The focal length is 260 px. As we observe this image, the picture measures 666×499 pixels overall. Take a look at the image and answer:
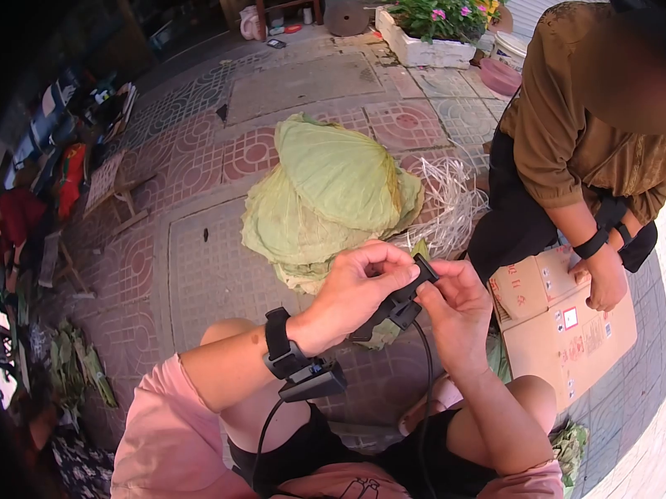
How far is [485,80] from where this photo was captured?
1.097 metres

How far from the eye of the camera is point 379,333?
0.612 meters

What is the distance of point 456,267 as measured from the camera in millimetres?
242

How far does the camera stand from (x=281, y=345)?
212mm

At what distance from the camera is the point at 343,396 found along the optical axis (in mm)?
664

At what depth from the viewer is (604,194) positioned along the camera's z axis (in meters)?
0.263

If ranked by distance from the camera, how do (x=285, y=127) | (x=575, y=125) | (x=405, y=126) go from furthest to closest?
(x=405, y=126) → (x=285, y=127) → (x=575, y=125)

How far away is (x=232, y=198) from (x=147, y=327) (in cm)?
66.6

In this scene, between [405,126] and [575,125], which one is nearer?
[575,125]

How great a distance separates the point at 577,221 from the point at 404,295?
0.997 feet

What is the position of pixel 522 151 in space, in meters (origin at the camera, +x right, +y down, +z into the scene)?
(0.278, -0.155, 0.288)

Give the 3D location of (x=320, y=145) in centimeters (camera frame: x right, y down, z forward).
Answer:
(-4.3, -31.0, 72.4)

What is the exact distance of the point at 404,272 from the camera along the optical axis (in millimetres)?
241

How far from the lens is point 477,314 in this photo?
21.0cm

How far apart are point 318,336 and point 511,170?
0.433m

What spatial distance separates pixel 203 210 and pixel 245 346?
903 millimetres

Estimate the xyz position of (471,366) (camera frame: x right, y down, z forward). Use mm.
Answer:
(132, 115, 204)

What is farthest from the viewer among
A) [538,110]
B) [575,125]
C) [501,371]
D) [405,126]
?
[405,126]

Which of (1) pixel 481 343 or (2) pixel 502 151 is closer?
(1) pixel 481 343

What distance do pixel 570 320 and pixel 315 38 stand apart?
2.089 metres

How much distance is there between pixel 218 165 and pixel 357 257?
1001 mm

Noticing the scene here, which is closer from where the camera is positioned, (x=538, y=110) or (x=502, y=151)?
(x=538, y=110)

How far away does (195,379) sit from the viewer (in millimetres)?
203
